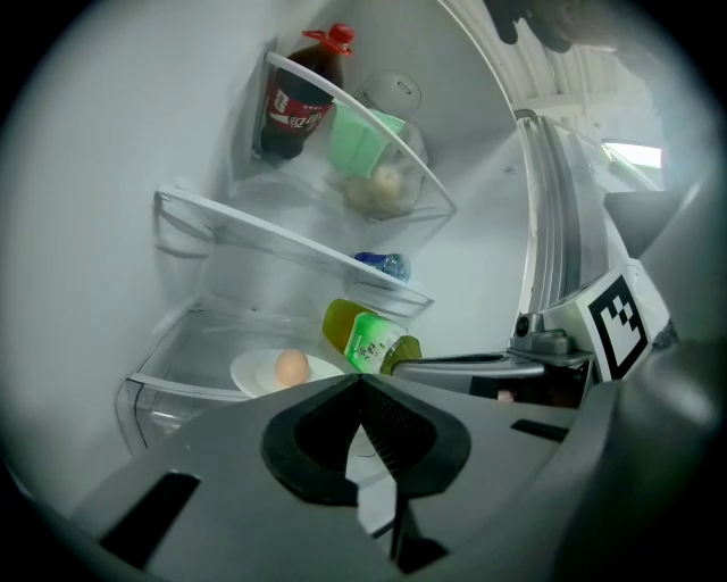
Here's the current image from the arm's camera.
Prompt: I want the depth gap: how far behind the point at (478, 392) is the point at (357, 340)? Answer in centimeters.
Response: approx. 22.0 cm

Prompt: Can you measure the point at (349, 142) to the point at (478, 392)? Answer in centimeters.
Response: approx. 35.0 cm

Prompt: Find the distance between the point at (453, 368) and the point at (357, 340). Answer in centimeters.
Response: approx. 21.7 cm

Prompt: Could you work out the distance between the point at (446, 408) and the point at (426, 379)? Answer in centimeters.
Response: approx. 6.4 cm

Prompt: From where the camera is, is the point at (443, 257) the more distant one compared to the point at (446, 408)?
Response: yes

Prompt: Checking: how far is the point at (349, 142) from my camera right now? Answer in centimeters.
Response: approx. 22.8 cm

